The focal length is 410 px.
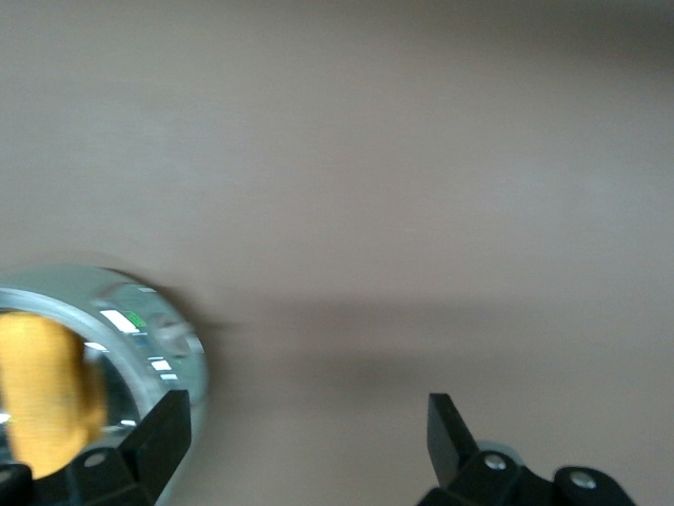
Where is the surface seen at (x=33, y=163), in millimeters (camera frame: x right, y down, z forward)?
(-293, -87, 386)

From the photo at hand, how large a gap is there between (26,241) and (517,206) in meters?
0.510

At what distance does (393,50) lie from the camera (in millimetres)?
428

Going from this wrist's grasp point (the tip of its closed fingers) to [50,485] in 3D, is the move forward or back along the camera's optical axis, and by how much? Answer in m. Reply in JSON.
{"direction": "back", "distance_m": 0.061}

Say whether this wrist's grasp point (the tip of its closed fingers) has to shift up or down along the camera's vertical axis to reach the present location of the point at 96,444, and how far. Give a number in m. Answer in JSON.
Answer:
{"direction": "down", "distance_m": 0.093}

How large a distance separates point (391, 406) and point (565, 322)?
228mm

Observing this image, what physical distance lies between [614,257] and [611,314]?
0.069m

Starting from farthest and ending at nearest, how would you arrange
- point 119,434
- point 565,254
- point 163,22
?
point 565,254, point 163,22, point 119,434

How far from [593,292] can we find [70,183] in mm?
582

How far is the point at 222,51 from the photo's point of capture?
1.322ft

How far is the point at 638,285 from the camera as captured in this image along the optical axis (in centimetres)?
49.0

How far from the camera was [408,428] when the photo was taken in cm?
45.9

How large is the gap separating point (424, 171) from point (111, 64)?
0.330 m

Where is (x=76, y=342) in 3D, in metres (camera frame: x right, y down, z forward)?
(-0.197, 0.065, 0.303)

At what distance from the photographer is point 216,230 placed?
1.360ft

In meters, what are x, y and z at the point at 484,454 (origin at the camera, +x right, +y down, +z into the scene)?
(0.039, 0.054, 0.109)

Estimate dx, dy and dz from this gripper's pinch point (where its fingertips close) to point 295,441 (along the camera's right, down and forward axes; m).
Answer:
(-0.037, 0.143, 0.278)

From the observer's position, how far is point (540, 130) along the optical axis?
0.458m

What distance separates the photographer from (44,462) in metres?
0.301

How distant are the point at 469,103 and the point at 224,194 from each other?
0.918 feet

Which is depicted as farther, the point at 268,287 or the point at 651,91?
the point at 651,91

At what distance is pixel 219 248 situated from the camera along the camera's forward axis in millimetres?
416

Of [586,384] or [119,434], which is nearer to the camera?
[119,434]

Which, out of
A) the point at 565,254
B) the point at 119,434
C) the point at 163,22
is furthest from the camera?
the point at 565,254

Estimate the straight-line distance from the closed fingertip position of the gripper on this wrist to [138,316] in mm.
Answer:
205

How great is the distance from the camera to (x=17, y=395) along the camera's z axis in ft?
0.952

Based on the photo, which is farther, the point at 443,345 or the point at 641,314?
the point at 641,314
